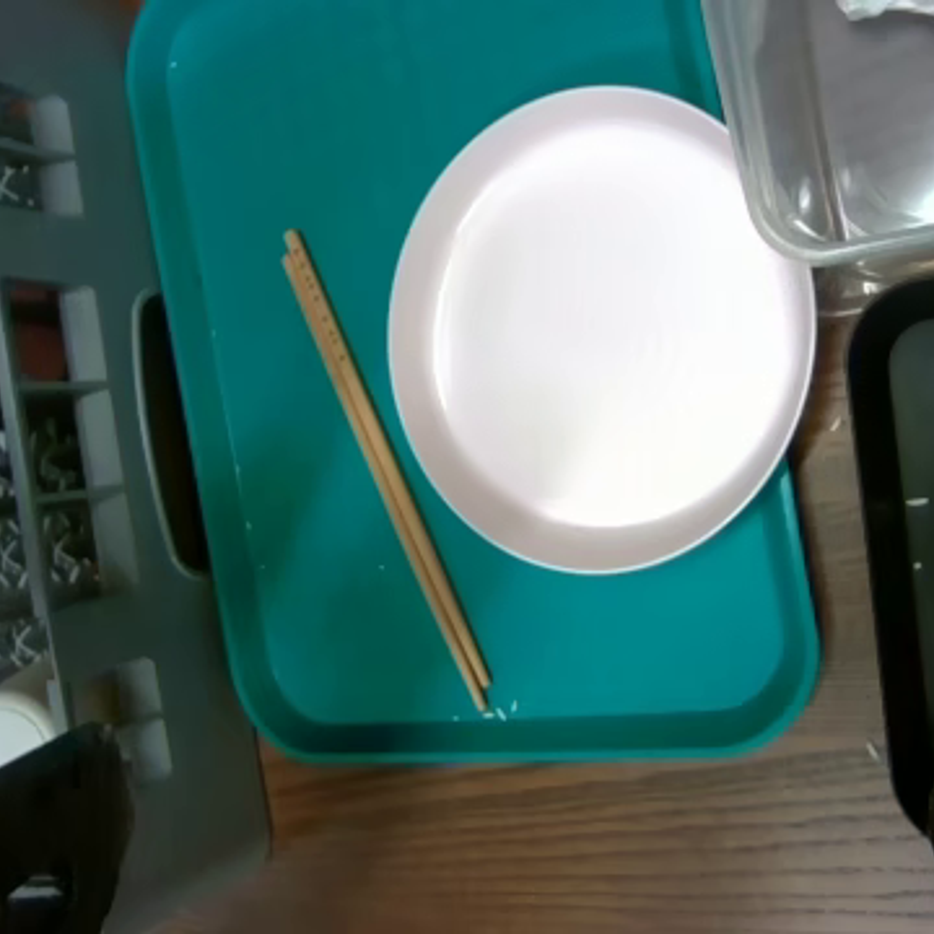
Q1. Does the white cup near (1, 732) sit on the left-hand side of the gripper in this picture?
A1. Yes

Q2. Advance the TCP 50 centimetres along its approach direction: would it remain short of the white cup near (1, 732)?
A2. No

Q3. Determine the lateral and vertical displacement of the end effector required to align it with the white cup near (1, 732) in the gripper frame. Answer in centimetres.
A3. Left by 24.8 centimetres, down by 20.6 centimetres

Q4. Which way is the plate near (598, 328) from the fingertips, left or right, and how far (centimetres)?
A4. Right by 2.7 centimetres

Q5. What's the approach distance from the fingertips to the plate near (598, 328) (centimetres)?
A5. 26.9 centimetres

